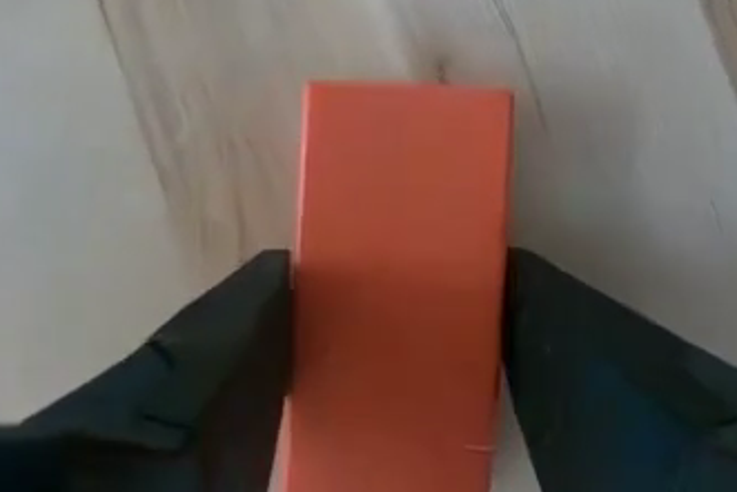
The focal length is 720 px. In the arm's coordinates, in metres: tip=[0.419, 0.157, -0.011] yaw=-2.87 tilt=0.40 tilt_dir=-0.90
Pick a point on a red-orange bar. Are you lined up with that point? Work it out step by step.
Red-orange bar: at (399, 301)
Spot straight below the gripper: (408, 288)
Offset right in the picture ≈ 0.000 m
Offset up in the picture ≈ 0.000 m
Picture right, in the arm's axes = (cos(yaw), sin(yaw)) = (cos(-2.87), sin(-2.87)) = (-0.963, -0.268)
Picture up, in the arm's axes = (-sin(yaw), cos(yaw)) = (0.268, -0.963)
Move = offset right · picture right + offset up · picture up = 0.000 · (-0.963, -0.268) + 0.000 · (0.268, -0.963) = (0.000, 0.000) m
Goal = tip + move = (0.419, 0.157) + (0.000, 0.000) = (0.419, 0.157) m
Length of the move = √(0.000² + 0.000²) = 0.000 m
Lined up (within 0.02 m)? 0.000 < 0.02, so yes
